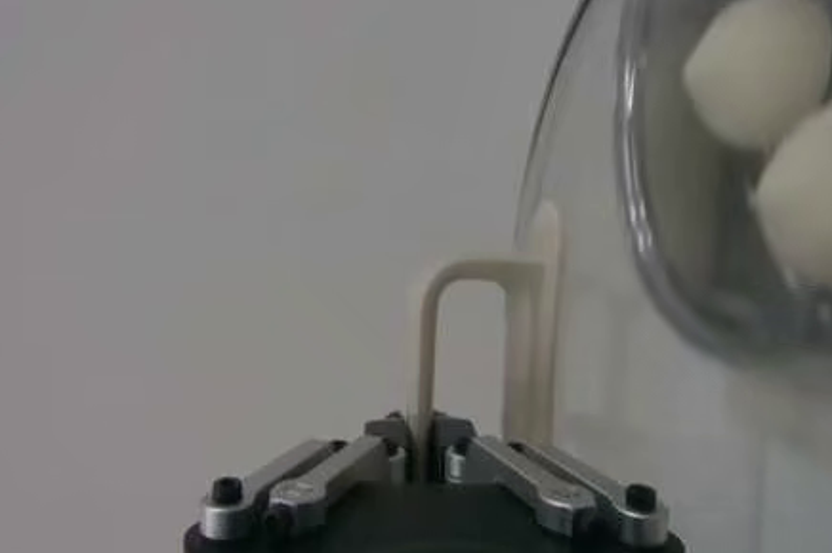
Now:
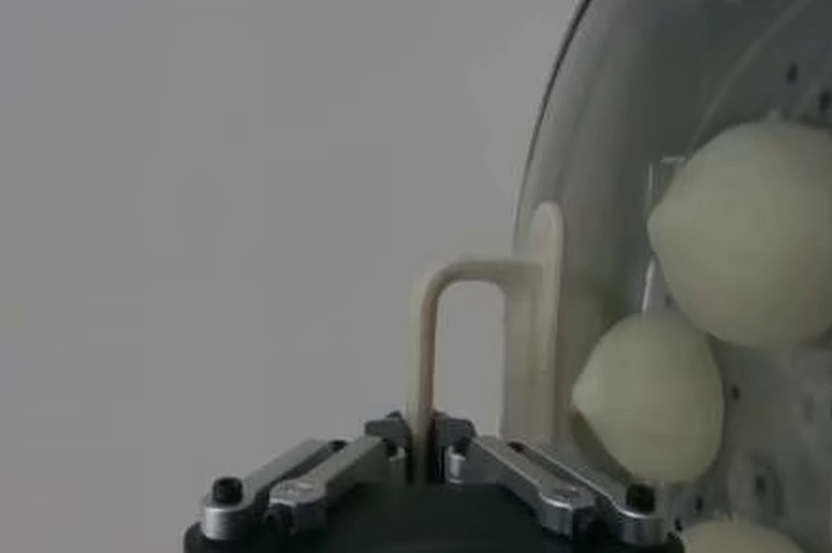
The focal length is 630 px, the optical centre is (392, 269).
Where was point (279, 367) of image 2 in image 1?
[375, 195]
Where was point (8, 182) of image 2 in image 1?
[131, 19]
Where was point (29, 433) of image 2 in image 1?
[147, 253]
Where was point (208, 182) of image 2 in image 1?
[313, 19]
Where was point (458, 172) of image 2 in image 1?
[548, 11]
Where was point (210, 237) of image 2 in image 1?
[314, 71]
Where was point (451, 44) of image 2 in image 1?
out of view
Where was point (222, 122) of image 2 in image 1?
out of view
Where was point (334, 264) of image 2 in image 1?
[428, 98]
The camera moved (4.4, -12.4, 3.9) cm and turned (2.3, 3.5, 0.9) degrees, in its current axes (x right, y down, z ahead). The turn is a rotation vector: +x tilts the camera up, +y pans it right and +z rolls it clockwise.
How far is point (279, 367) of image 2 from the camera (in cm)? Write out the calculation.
Same point in image 1: (375, 195)
Lens distortion: small
With the camera's turn undone = (375, 195) rotated by (-2.3, -3.5, -0.9) degrees = (336, 221)
Shift in y = 221 - 367 = -146 px
Pixels from centre = 221 - 269 = -48 px
Depth = (focal length * move down - pixels from centre * move ahead) / shift = (630 * (-12.4) - (-48) * 3.9) / (-146) = (-7812 - (-187.2)) / (-146) = -7624.8 / (-146) = 52.2 cm
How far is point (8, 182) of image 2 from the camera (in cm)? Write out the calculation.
Same point in image 1: (131, 19)
Lens distortion: small
With the camera's turn undone = (131, 19) rotated by (-2.3, -3.5, -0.9) degrees = (85, 46)
Shift in y = 46 - 182 = -136 px
Pixels from centre = 46 - 269 = -223 px
Depth = (focal length * move down - pixels from centre * move ahead) / shift = (630 * (-12.4) - (-223) * 3.9) / (-136) = (-7812 - (-869.7)) / (-136) = -6942.3 / (-136) = 51.0 cm
